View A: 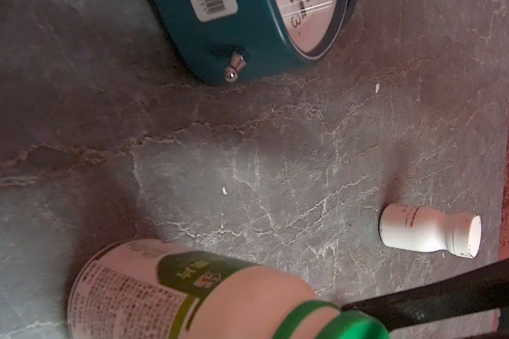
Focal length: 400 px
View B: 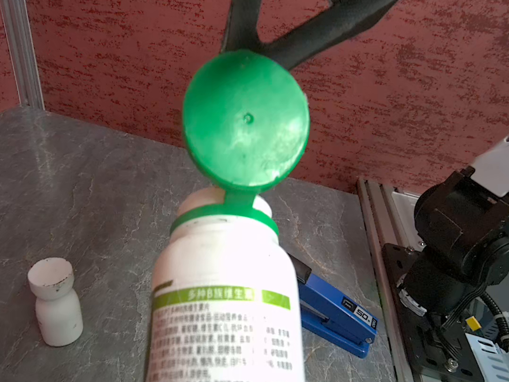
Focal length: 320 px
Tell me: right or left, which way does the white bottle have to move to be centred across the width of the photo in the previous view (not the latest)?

left

